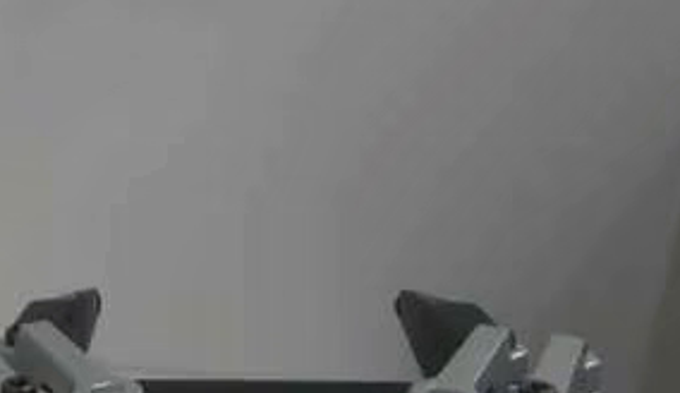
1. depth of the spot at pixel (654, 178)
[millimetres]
690
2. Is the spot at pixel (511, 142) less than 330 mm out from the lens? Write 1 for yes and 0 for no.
0
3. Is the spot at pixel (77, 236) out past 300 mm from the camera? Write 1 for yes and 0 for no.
1
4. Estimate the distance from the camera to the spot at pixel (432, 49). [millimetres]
636
